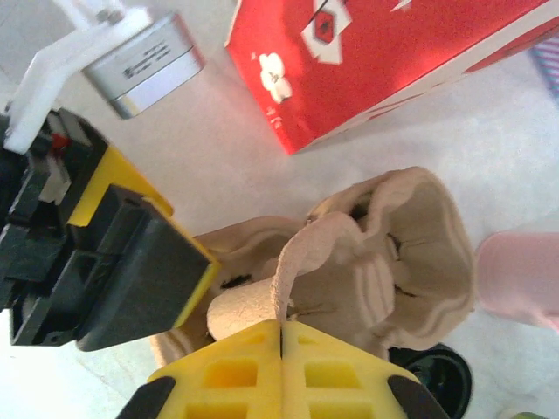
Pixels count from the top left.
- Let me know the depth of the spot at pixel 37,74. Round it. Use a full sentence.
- The depth at the spot at pixel 37,74 is 12cm.
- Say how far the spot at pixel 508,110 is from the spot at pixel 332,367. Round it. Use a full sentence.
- Between the spot at pixel 508,110 and the spot at pixel 332,367, the distance is 43cm.
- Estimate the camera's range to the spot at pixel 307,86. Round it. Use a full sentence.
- The spot at pixel 307,86 has a depth from the camera of 22cm.
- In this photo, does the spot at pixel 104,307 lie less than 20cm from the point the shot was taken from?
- Yes
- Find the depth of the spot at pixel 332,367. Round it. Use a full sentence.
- The range from the camera to the spot at pixel 332,367 is 7cm.
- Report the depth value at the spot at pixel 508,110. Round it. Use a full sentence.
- Measured from the camera, the spot at pixel 508,110 is 39cm away.
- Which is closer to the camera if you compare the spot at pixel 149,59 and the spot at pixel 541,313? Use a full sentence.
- Comparing the spot at pixel 149,59 and the spot at pixel 541,313, the smaller distance from the camera belongs to the spot at pixel 149,59.
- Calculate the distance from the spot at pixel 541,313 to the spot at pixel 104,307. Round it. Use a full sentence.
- Between the spot at pixel 541,313 and the spot at pixel 104,307, the distance is 34cm.
